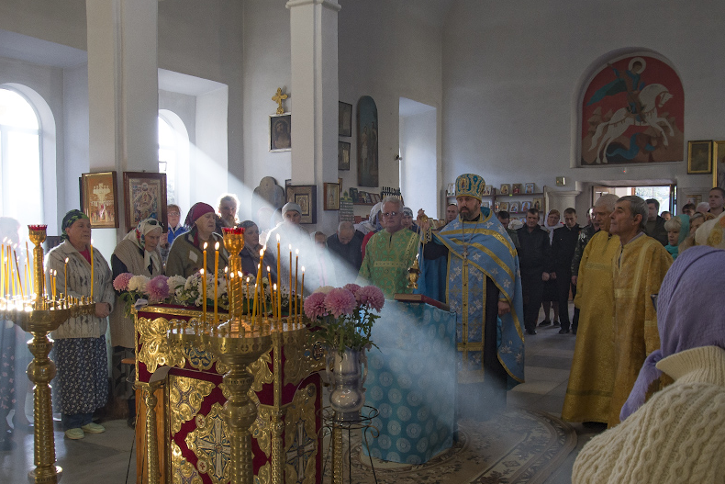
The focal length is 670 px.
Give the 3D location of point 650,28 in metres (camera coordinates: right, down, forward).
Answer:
(6.12, -4.55, 14.05)

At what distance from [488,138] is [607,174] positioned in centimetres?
290

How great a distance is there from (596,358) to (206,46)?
31.4ft

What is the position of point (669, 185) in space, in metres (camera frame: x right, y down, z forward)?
(6.72, -1.23, 14.36)

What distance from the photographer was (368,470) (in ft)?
14.5

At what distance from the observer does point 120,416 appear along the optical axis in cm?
564

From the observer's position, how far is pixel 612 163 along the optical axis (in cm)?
1463

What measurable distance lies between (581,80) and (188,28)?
846cm

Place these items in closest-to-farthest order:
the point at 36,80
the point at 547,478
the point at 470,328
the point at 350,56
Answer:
the point at 547,478
the point at 470,328
the point at 36,80
the point at 350,56

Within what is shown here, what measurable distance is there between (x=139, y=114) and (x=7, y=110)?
5.75 m

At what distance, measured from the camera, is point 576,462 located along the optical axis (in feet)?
5.25

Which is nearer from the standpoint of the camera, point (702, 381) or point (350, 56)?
point (702, 381)

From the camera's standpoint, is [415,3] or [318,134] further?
[415,3]

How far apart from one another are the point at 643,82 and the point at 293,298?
13583 millimetres

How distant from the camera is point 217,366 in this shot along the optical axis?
3197 millimetres

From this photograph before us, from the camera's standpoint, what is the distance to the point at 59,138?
444 inches

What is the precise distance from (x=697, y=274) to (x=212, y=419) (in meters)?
2.46

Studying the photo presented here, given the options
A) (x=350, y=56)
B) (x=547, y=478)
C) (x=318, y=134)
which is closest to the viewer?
(x=547, y=478)

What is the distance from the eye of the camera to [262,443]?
3164mm

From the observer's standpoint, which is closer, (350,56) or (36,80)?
(36,80)

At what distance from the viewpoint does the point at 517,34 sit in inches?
610

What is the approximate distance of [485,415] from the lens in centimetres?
559

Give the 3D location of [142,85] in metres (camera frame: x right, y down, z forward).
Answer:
(-2.08, -1.48, 6.47)
